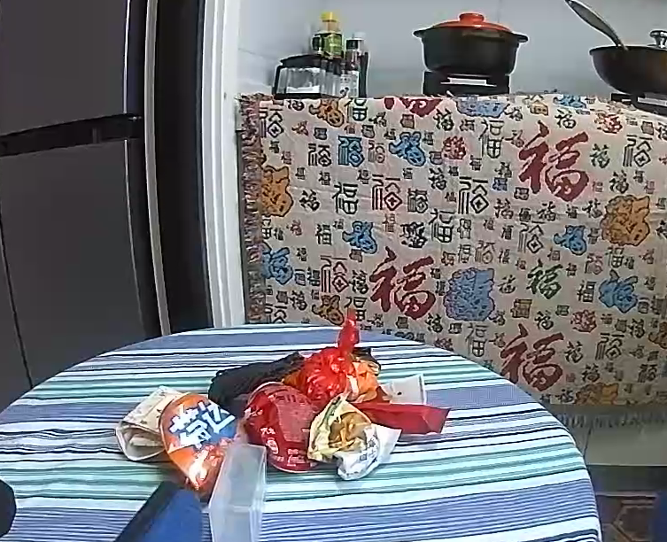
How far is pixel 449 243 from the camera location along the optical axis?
2.956 feet

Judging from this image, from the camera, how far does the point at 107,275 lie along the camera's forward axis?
1.006m

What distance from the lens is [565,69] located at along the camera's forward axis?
1.279 m

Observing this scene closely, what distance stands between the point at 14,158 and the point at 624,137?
3.824ft

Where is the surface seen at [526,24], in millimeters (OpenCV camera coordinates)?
(480, -664, 1268)

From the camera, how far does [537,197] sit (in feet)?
2.769

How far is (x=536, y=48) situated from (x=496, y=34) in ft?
1.107

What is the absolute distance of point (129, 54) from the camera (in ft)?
2.930

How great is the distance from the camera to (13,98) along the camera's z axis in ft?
3.182

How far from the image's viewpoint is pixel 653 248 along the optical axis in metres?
0.817

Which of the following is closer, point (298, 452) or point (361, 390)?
point (298, 452)

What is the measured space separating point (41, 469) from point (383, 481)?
0.347 metres

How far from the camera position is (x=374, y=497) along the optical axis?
441mm

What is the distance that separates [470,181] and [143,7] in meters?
0.671

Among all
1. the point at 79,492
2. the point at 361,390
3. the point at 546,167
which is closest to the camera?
the point at 79,492

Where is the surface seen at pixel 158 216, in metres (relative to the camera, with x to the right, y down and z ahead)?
(-0.315, -0.100, 0.944)

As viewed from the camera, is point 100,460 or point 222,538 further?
point 100,460

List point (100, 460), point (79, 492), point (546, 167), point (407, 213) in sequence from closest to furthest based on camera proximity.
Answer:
point (79, 492), point (100, 460), point (546, 167), point (407, 213)

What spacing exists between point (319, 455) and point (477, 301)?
53.0cm

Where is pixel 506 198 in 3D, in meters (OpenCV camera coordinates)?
(0.279, -0.122, 0.856)

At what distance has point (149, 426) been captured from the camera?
0.478 m

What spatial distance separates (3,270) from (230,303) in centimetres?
57.8

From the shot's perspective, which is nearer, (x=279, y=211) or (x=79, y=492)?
(x=79, y=492)
